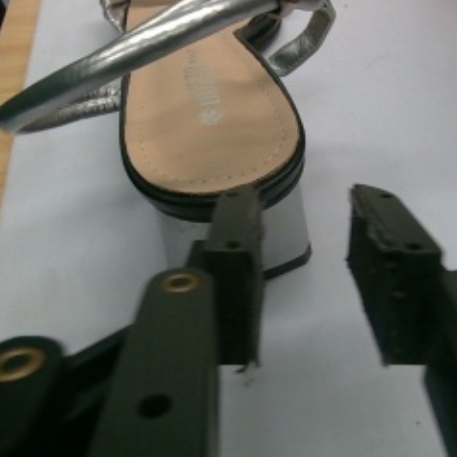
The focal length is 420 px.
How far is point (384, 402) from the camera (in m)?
0.13
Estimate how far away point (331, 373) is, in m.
0.13
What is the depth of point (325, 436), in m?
0.12
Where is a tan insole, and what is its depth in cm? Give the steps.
Position in the image: (212, 125)
Endpoints: (131, 158), (276, 86)
Size in the image = sqrt((276 - 131)^2 + (158 - 86)^2) = 162 px
True size: about 5.0 cm
Depth = focal length * true size / size in the image = 420 * 5.0 / 162 = 13.0 cm
